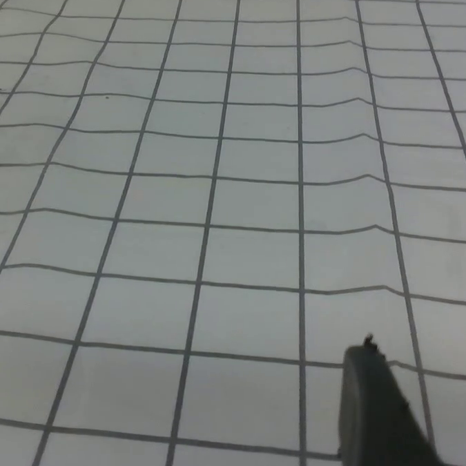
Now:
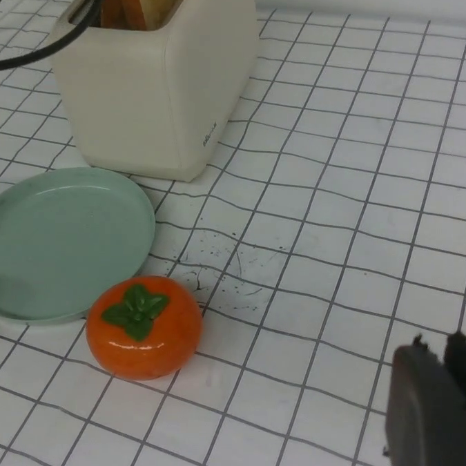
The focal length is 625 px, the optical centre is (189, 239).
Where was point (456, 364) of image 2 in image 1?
on the gripper
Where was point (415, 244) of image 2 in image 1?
[165, 68]
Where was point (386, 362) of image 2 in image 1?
[137, 172]
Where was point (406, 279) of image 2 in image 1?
[156, 98]
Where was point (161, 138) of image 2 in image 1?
out of view
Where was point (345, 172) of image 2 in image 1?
[80, 20]
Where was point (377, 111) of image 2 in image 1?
out of view
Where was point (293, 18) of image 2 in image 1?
out of view
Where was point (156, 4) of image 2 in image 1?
out of view
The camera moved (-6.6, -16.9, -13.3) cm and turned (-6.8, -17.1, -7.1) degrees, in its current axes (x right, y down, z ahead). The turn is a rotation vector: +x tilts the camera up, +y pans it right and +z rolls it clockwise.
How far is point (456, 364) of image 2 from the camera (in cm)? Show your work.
Same point in image 1: it moves with the camera, so can't triangulate
Depth by eye ≈ 10.1 cm
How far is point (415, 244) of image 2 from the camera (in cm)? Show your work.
Same point in image 1: (165, 68)
Lens distortion: small
Corrected for the turn = (165, 68) rotated by (6.8, 17.1, 7.1) degrees = (387, -14)
Parallax in y = -14 - 244 = -258 px
Pixels from centre = -14 - 239 = -253 px
Depth = (focal length * move down - pixels from centre * move ahead) / parallax = (625 * (-16.9) - (-253) * (-13.3)) / (-258) = (-10562.5 - 3364.9) / (-258) = -13927.4 / (-258) = 54.0 cm
